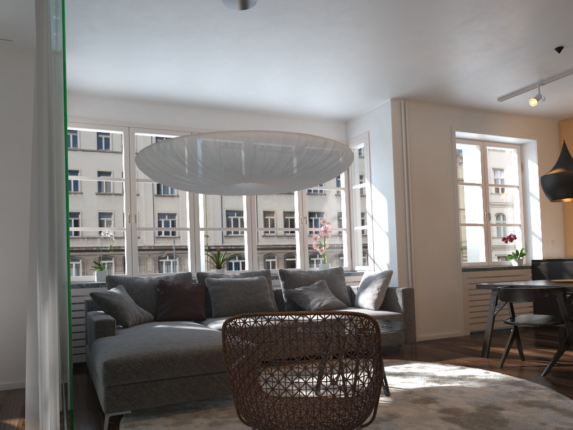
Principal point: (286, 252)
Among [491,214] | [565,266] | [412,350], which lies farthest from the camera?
[491,214]

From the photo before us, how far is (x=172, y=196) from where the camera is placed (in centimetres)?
5847

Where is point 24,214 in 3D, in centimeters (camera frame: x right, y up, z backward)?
(-214, 31, -405)

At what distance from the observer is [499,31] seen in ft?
13.5

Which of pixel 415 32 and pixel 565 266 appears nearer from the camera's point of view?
pixel 415 32

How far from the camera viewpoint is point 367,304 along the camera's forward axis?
16.6 ft

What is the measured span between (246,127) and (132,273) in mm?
2171

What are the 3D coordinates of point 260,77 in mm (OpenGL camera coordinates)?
(-258, 1733, -4912)

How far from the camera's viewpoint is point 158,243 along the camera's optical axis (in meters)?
58.1

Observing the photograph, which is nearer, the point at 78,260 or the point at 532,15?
the point at 532,15

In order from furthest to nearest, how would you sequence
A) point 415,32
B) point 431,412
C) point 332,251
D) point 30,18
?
point 332,251
point 415,32
point 30,18
point 431,412

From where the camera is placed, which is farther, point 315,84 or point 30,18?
point 315,84

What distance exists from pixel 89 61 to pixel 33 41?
50 cm

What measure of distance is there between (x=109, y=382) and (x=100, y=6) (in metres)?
2.59

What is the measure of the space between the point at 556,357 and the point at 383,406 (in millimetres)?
1656

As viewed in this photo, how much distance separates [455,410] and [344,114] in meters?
4.22

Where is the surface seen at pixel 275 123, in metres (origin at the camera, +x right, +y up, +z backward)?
(-0.14, 1.58, -6.09)

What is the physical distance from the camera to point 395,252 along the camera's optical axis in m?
5.63

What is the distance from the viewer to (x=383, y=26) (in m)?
3.95

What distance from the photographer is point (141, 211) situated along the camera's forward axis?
5829cm

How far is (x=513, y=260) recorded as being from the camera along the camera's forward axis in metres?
6.54

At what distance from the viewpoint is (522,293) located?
3.88 metres

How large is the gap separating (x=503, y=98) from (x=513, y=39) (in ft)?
5.18
